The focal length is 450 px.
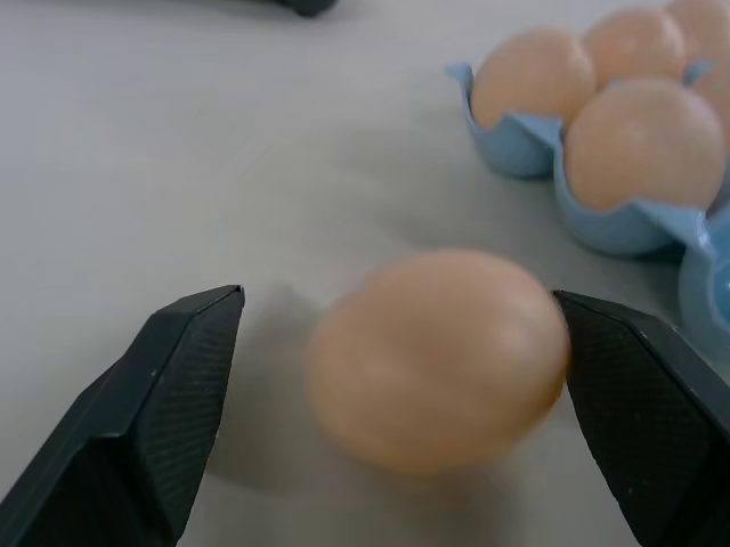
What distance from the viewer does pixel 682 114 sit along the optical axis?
108mm

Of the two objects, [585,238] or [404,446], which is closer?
[404,446]

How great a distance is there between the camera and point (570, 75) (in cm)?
13.1

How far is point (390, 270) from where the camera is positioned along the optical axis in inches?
3.35

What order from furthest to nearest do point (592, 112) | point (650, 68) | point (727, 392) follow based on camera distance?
point (650, 68) > point (592, 112) > point (727, 392)

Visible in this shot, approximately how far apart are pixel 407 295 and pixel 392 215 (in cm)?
7.1

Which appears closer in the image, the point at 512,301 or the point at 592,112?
the point at 512,301

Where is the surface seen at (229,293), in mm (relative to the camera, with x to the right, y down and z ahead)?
(-27, 4, 92)

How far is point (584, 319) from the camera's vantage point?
0.284ft

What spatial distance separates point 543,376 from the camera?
7.4cm

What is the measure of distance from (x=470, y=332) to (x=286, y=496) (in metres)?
0.04

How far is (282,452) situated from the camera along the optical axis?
8.7 centimetres

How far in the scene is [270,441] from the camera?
88 mm

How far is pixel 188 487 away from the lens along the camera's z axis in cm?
6.9

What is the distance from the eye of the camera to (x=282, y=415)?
0.09 meters

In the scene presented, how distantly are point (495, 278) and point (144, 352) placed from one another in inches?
2.27

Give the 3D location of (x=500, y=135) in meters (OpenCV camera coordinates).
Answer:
(0.042, -0.043, 0.138)

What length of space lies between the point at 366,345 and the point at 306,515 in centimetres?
3.4

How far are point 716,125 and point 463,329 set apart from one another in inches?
3.75

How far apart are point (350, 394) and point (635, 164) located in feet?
0.29

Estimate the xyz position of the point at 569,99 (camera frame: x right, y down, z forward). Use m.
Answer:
(0.060, -0.052, 0.131)

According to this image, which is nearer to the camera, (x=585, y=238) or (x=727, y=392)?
(x=727, y=392)

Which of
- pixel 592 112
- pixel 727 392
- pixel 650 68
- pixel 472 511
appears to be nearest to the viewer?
pixel 727 392
